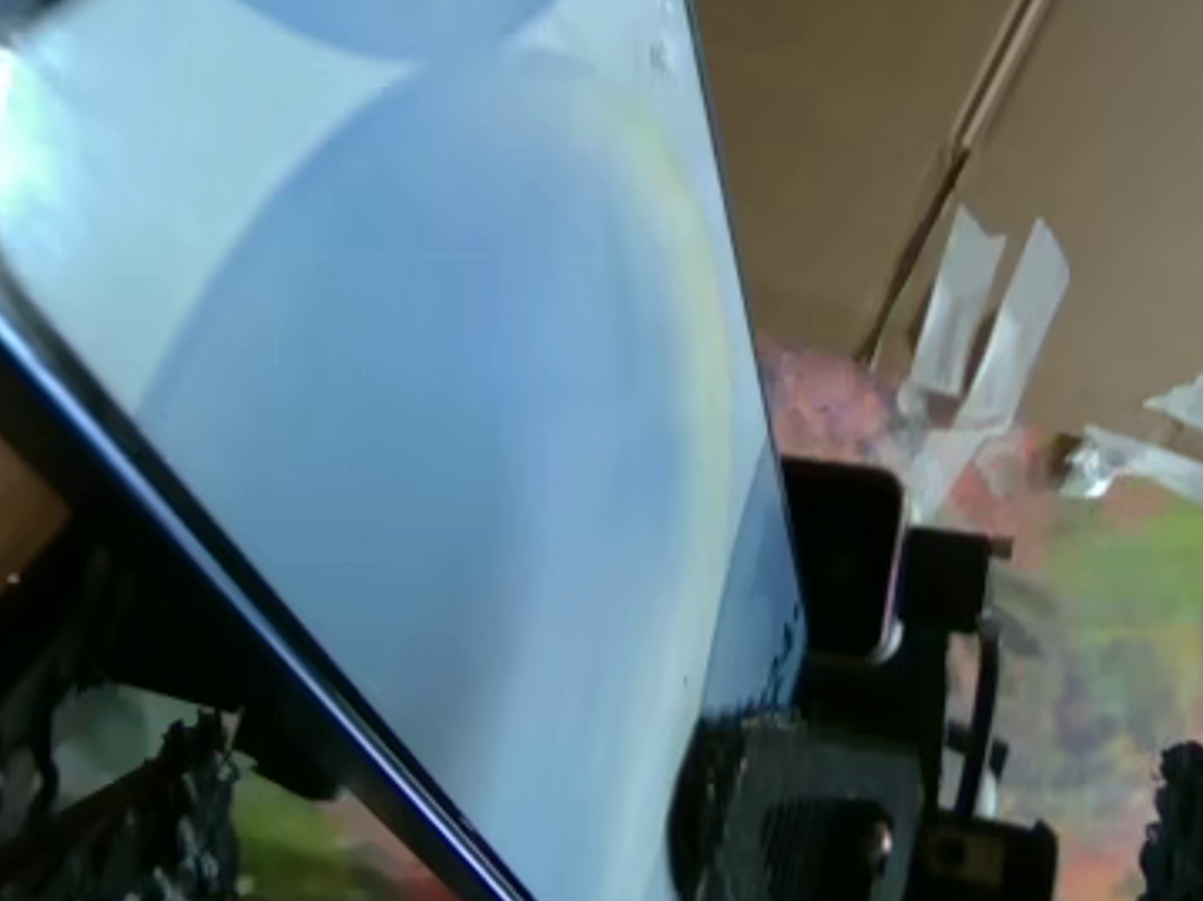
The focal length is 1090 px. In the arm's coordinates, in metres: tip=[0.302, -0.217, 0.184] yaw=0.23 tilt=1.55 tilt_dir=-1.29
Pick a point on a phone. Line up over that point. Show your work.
Phone: pixel (283, 159)
Going straight down, the gripper lands at: (500, 754)
Offset right in the image ≈ 0.046 m (measured in the arm's xy plane; from this camera angle, the point appears left of the landing spot)
Offset up in the image ≈ 0.010 m
Image right, in the arm's axes = (cos(yaw), sin(yaw)) = (cos(0.23), sin(0.23)) = (0.974, 0.228)
Image up, in the arm's axes = (-sin(yaw), cos(yaw)) = (-0.228, 0.974)
Move = offset right · image right + offset up · image up = 0.046 · (0.974, 0.228) + 0.010 · (-0.228, 0.974) = (0.043, 0.020) m
Target = tip + move = (0.302, -0.217) + (0.043, 0.020) = (0.345, -0.197) m
Length of the move = √(0.043² + 0.020²) = 0.047 m
Lined up already (within 0.02 m)? 0.047 ≥ 0.02, so no
